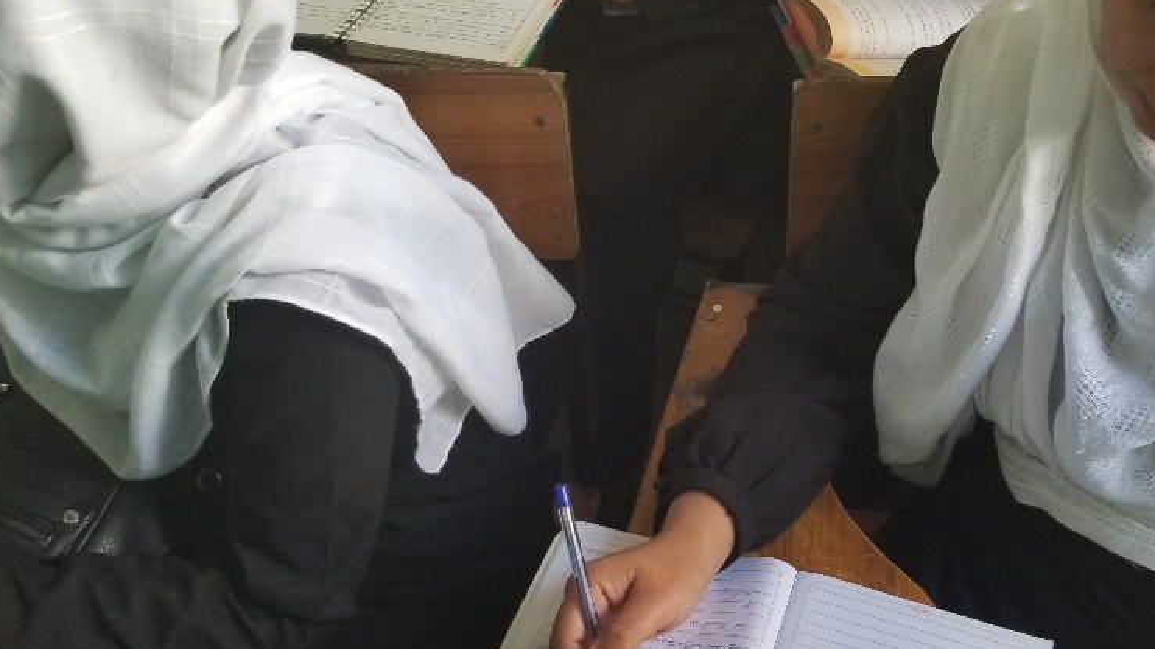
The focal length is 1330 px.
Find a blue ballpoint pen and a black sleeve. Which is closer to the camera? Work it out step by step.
Blue ballpoint pen: pixel (584, 587), depth ≈ 70.3 cm
Black sleeve: pixel (817, 332), depth ≈ 85.9 cm
Comparison: 70.3 < 85.9
Answer: blue ballpoint pen
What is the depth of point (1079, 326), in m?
0.77
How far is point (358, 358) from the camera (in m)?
0.78
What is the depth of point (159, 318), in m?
0.79
